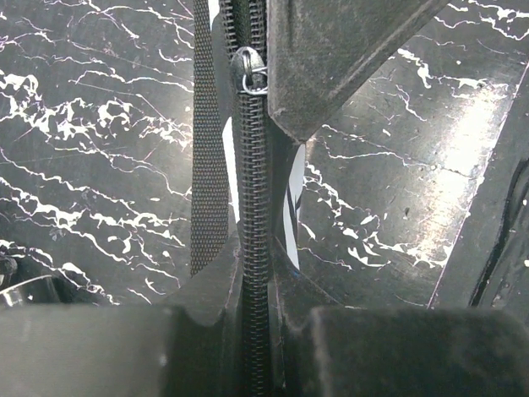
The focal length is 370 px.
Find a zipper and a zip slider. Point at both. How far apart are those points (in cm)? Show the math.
Zipper: pixel (256, 251), depth ≈ 9.8 cm
Zip slider: pixel (248, 69), depth ≈ 9.6 cm
Difference in the image plane ≈ 4.8 cm
Depth difference = 9.8 - 9.6 = 0.2 cm
Distance = sqrt(difference in the image plane^2 + depth difference^2) = sqrt(4.8^2 + 0.2^2) = 4.8 cm
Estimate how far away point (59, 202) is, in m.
0.425
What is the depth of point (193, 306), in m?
0.078
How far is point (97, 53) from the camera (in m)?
0.415
